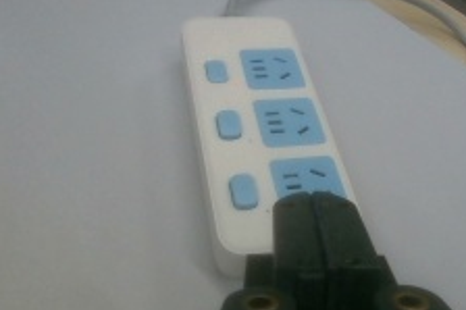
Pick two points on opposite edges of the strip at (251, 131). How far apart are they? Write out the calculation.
True size ≈ 7.2 cm
Edge pixels: (199, 141), (326, 118)
Apparent size = √((326 - 199)² + (141 - 118)²) = 129 px
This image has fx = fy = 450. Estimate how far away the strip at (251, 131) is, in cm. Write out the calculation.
Depth = focal length × true size / apparent size = 450 × 7.2 / 129 = 25.1 cm
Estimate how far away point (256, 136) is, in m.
0.235
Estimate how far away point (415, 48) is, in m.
0.349
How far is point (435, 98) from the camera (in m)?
0.320
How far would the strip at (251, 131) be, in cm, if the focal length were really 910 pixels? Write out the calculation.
Depth = focal length × true size / apparent size = 910 × 7.2 / 129 = 50.8 cm
